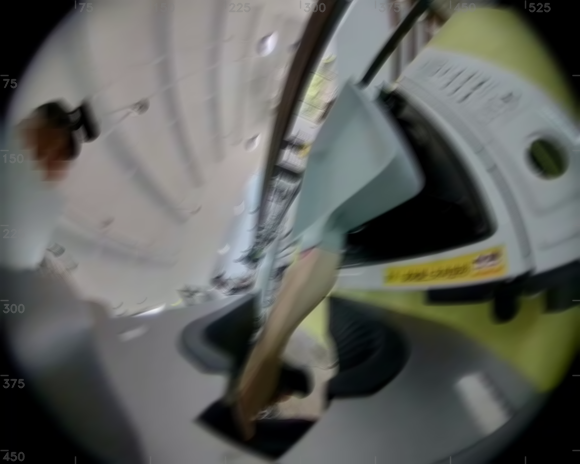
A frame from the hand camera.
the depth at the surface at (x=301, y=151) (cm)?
40 cm

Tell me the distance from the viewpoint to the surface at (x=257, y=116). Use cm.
552 cm

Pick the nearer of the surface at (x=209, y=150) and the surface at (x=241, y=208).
the surface at (x=209, y=150)

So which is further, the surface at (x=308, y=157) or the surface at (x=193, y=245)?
the surface at (x=193, y=245)

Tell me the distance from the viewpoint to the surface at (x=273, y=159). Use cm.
66 cm

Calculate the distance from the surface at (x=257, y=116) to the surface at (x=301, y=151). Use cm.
745 cm

